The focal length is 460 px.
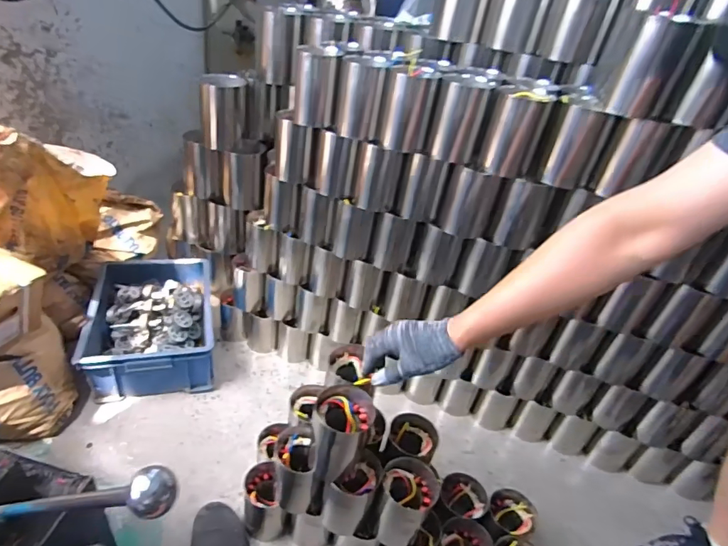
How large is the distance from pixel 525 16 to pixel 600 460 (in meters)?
1.011

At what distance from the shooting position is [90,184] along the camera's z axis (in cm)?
97.0

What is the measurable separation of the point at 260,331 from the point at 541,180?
0.775m

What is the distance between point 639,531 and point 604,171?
0.776 meters

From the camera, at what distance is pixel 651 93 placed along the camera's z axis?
0.746m

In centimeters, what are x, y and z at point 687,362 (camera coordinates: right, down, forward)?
(62.3, 17.7, 96.5)

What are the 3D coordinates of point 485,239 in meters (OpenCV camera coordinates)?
(0.227, -0.063, 0.924)

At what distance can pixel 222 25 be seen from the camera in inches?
79.76

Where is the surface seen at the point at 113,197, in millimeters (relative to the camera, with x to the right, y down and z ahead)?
(-750, -224, 1319)

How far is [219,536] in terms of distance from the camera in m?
0.793

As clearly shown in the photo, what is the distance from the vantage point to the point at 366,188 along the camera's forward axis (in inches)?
36.75

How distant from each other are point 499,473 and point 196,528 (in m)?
0.653

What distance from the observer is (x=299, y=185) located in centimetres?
101.9

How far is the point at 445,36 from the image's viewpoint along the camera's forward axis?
3.476ft

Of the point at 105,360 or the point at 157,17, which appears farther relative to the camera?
the point at 157,17

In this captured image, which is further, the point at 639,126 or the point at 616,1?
the point at 616,1

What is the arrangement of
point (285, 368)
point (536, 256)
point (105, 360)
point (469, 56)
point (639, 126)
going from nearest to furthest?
1. point (536, 256)
2. point (639, 126)
3. point (105, 360)
4. point (469, 56)
5. point (285, 368)

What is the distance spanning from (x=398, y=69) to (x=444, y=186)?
224 mm

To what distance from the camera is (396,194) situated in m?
0.936

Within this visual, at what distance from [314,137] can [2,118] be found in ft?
2.992

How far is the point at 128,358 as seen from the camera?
99.0 cm

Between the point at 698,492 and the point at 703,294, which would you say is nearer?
the point at 703,294

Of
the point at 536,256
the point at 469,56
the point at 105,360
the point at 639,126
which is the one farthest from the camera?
the point at 469,56
